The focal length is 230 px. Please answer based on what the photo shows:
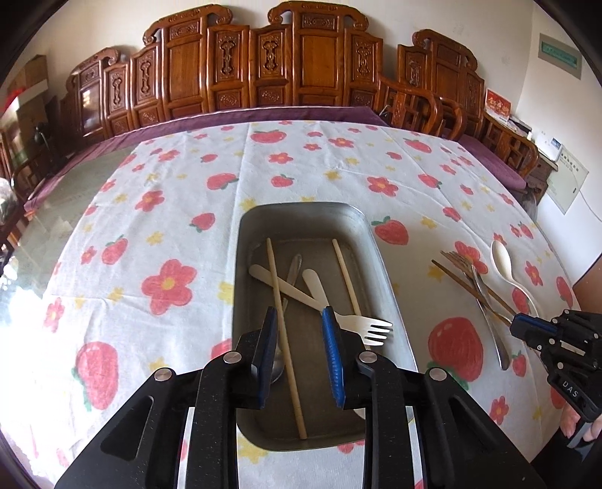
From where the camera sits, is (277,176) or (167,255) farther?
(277,176)

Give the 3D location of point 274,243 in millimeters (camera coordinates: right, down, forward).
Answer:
(-30, -14, 261)

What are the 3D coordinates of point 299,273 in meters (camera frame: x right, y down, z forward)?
(-0.001, 0.018, 0.239)

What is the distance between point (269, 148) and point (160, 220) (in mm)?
253

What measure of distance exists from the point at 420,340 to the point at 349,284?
0.10 metres

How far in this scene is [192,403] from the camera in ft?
0.21

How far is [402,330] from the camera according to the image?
14.9cm

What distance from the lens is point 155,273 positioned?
9.12 inches

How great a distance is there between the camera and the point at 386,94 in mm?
899

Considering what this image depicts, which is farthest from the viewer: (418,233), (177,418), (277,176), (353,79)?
(353,79)

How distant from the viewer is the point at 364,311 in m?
0.21

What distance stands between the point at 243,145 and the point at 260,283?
0.34m

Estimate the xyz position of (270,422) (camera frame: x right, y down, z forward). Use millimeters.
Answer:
(-24, 132, 148)

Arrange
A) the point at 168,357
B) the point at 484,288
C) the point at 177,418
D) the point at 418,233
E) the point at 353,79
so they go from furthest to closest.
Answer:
the point at 353,79
the point at 418,233
the point at 484,288
the point at 168,357
the point at 177,418

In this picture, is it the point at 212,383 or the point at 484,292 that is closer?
the point at 212,383

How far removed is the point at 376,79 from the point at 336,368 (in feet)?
4.48

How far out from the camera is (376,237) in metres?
0.28

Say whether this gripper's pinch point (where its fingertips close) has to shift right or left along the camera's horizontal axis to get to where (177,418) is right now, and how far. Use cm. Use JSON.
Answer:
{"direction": "left", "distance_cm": 4.1}

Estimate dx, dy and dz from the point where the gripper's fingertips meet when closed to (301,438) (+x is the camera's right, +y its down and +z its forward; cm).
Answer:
(0.1, 10.8, 1.0)

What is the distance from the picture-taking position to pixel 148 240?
0.861 ft

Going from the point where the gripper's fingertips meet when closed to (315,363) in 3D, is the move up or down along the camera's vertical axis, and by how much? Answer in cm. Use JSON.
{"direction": "down", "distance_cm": 5.7}

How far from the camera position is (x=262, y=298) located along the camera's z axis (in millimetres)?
219

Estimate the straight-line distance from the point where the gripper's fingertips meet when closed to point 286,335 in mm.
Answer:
77

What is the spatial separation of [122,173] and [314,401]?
55.9cm

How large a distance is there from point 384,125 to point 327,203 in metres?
0.90

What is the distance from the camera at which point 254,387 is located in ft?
0.22

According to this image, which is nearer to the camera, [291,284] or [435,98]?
[291,284]
